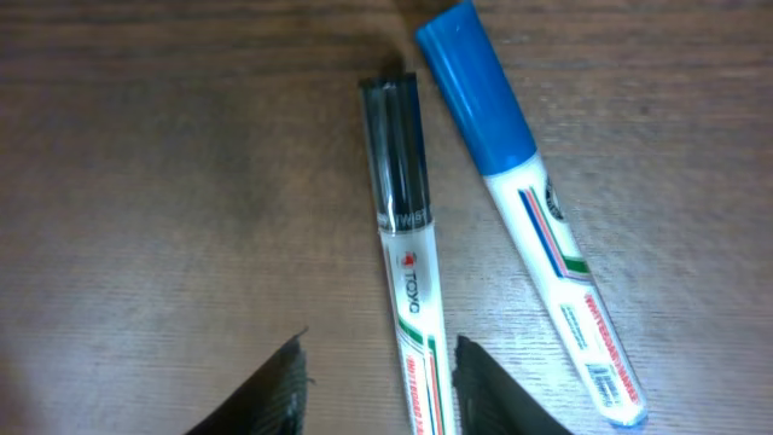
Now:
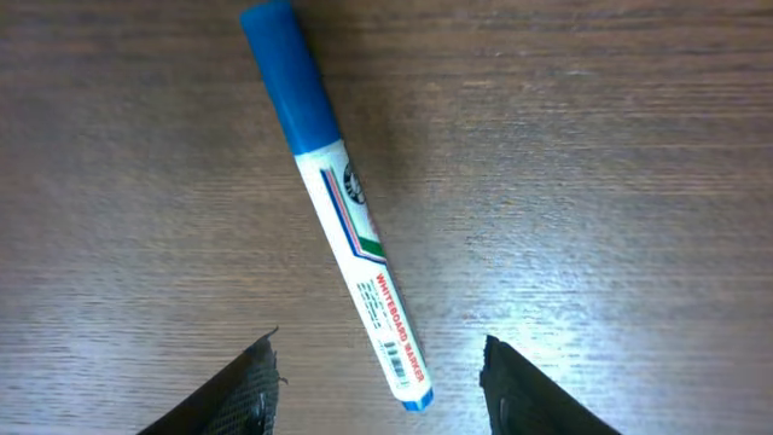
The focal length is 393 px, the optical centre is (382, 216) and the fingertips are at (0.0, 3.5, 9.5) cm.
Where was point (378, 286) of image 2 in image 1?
[587, 308]
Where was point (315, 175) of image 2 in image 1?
[514, 194]
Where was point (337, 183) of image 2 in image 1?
[537, 200]
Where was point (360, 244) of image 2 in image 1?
[565, 264]
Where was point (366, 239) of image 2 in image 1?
[570, 258]
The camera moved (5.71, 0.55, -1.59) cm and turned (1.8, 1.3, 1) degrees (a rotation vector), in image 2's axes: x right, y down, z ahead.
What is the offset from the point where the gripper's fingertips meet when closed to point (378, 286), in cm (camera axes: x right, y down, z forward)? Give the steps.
Same point in image 1: (587, 308)
Lens distortion: small
Without the rotation = (587, 308) rotated by (-1.8, -1.3, -1) degrees = (579, 316)
Disparity in x = 579 − 378 = 201 px
Pixels from centre = 579 − 382 = 197 px
Depth = (focal length × move right − pixels from centre × move ahead) / disparity = (393 × 5.71 − 197 × (-1.59)) / 201 = (2244.03 − (-313.23)) / 201 = 2557.26 / 201 = 12.7 cm
Right of the camera = (x − centre x) × depth / focal length = (378 − 382) × 12.7 / 393 = -0.1 cm
Down from the camera = (y − centre y) × depth / focal length = (286 − 216) × 12.7 / 393 = 2.3 cm
From the fingertips = (right, down, depth) − fingertips = (-0.1, 2.3, 12.7) − (0.0, 3.5, 9.5) = (-0.1, -1.2, 3.2) cm
Between the fingers? no
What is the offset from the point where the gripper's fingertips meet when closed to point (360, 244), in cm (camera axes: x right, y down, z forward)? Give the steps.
Same point in image 1: (565, 264)
Lens distortion: small
Without the rotation = (565, 264) rotated by (-1.8, -1.3, -1) degrees = (556, 273)
Disparity in x = 556 − 360 = 196 px
Pixels from centre = 556 − 382 = 174 px
Depth = (focal length × move right − pixels from centre × move ahead) / disparity = (393 × 5.71 − 174 × (-1.59)) / 196 = (2244.03 − (-276.66)) / 196 = 2520.69 / 196 = 12.9 cm
Right of the camera = (x − centre x) × depth / focal length = (360 − 382) × 12.9 / 393 = -0.7 cm
Down from the camera = (y − centre y) × depth / focal length = (244 − 216) × 12.9 / 393 = 0.9 cm
From the fingertips = (right, down, depth) − fingertips = (-0.7, 0.9, 12.9) − (0.0, 3.5, 9.5) = (-0.7, -2.6, 3.4) cm
Between the fingers? no
